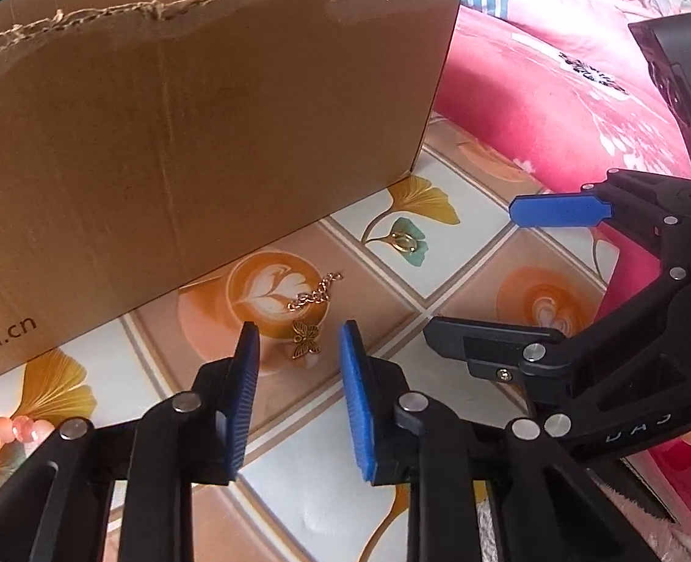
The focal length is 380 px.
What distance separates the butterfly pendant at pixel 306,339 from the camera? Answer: The butterfly pendant at pixel 306,339 sits about 5 in away.
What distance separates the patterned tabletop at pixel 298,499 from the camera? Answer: The patterned tabletop at pixel 298,499 sits about 4 in away.
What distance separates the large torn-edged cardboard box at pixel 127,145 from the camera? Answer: The large torn-edged cardboard box at pixel 127,145 sits about 3 in away.
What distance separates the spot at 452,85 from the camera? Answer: The spot at 452,85 sits about 12 in away.
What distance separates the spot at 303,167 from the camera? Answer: The spot at 303,167 sits about 6 in away.
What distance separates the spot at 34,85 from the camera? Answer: The spot at 34,85 sits about 2 in away.
